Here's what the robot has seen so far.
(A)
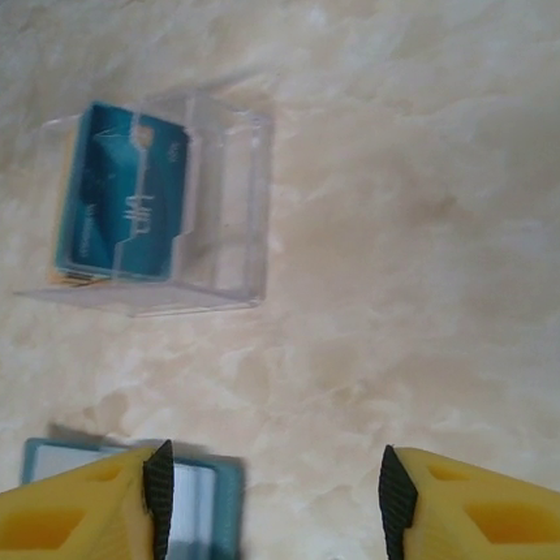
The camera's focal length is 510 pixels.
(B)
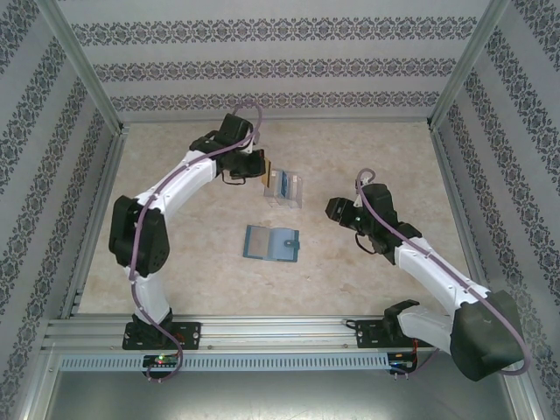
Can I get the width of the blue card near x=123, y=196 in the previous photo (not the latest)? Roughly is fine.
6 cm
